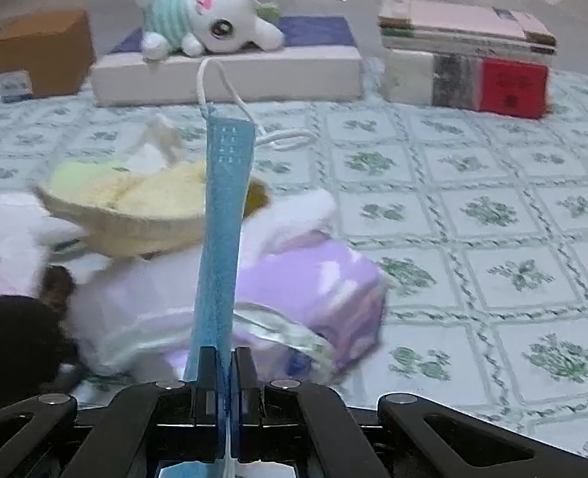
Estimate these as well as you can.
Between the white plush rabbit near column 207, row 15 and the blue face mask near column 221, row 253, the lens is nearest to the blue face mask.
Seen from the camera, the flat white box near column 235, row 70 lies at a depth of 646 mm.
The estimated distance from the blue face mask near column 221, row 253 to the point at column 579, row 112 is 699 mm.
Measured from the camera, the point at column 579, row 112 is 659 mm away.
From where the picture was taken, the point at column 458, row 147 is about 558 mm away.
